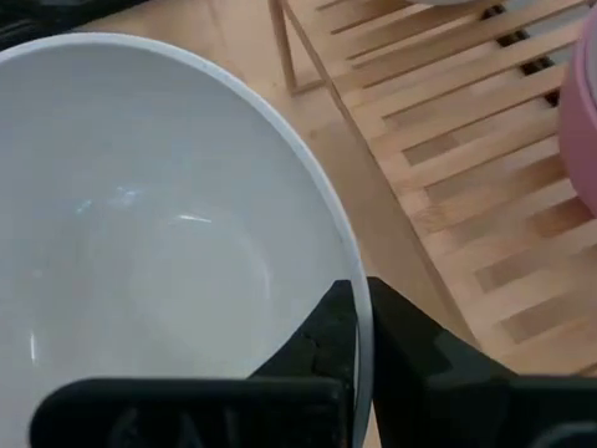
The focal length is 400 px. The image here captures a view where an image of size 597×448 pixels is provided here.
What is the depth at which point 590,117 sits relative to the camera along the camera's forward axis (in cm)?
14.9

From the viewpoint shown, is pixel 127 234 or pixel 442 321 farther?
pixel 442 321

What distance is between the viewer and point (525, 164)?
222 mm

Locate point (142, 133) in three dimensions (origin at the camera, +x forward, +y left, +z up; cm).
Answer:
(12.9, 4.9, 2.9)

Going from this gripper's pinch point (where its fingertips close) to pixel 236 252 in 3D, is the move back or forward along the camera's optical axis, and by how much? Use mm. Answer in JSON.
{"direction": "forward", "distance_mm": 33}

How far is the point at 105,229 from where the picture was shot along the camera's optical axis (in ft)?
0.480

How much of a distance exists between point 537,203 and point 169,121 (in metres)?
0.190

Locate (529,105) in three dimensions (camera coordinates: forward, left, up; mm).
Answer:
(237, -140, 72)

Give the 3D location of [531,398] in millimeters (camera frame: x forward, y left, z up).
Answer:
(34, -20, -15)

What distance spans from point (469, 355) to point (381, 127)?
0.649 ft

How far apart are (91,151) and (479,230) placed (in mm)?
182

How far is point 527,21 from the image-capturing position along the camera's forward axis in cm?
26.0

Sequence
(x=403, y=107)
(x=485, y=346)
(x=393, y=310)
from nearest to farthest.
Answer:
(x=393, y=310) < (x=485, y=346) < (x=403, y=107)

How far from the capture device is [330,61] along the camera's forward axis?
268mm

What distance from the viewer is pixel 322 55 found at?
0.890ft

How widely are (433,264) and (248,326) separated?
111 mm

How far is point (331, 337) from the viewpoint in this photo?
70mm

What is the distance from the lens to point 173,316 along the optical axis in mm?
146

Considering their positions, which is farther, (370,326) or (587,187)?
(587,187)

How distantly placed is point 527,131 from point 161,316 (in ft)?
0.715

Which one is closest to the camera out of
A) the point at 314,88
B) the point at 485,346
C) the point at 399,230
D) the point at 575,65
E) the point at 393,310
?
the point at 393,310

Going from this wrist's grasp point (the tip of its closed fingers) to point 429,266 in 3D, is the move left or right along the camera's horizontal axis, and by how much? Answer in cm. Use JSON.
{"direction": "right", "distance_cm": 5.6}

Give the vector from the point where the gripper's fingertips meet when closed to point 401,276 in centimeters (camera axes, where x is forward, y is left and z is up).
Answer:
(26.3, -8.1, -3.0)

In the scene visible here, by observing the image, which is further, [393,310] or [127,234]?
[127,234]

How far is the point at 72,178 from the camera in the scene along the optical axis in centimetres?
13.9

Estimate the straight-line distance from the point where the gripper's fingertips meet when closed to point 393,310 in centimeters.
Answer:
2.7

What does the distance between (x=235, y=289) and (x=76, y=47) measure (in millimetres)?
85
